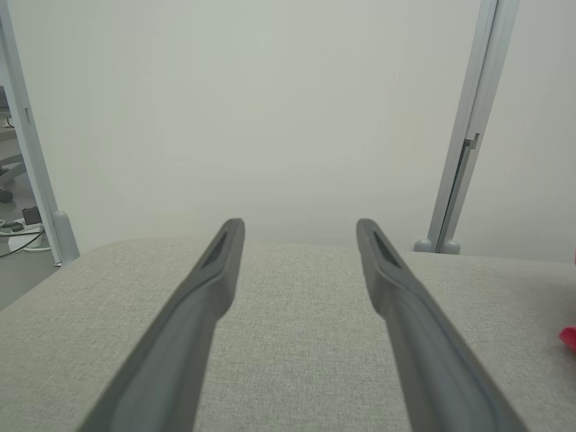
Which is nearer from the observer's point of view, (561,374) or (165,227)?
(561,374)

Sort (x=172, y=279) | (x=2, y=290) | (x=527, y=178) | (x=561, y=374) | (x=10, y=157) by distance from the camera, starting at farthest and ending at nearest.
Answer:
1. (x=10, y=157)
2. (x=2, y=290)
3. (x=527, y=178)
4. (x=172, y=279)
5. (x=561, y=374)

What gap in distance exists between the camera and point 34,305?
334mm

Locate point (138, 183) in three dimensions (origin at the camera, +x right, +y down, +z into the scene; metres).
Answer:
(-0.370, -0.080, 0.753)

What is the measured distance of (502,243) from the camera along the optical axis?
68.2 centimetres

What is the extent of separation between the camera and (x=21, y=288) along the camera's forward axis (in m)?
0.95

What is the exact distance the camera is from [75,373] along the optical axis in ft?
0.82

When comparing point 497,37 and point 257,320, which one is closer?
point 257,320

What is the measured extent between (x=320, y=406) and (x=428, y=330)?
0.623 feet

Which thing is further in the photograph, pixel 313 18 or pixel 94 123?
pixel 94 123

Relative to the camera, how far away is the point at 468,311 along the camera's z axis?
0.980 ft

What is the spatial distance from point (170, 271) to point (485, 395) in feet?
1.24

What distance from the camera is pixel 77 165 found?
2.482 feet

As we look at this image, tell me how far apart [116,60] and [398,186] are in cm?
67.7

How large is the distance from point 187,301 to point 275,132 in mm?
611

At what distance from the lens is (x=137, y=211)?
31.06 inches

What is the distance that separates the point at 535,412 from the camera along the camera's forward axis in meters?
0.20

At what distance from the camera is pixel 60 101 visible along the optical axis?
689 mm

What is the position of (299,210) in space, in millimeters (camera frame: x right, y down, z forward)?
(31, -13, 720)

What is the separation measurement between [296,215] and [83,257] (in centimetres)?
43.1

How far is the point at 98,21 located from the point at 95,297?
0.59 meters

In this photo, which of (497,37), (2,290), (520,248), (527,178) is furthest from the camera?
(2,290)

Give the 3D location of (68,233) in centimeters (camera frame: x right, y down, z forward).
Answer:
(-61.1, 4.9, 85.1)
